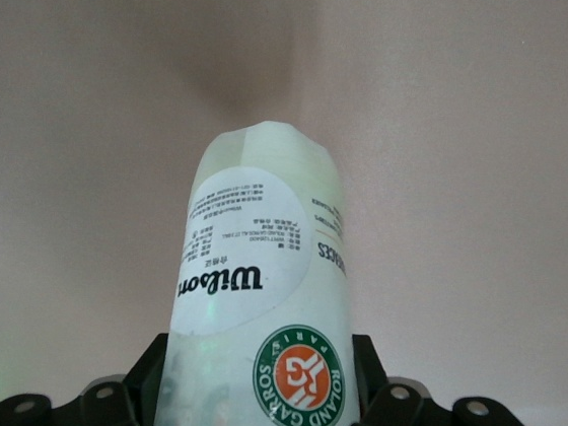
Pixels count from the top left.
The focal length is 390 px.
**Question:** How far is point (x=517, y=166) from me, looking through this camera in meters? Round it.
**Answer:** 0.28

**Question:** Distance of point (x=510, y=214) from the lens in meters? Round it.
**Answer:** 0.31

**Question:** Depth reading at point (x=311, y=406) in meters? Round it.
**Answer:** 0.12

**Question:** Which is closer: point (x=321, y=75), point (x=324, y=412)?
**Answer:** point (x=324, y=412)

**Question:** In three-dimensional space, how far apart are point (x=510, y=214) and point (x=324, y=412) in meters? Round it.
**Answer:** 0.26

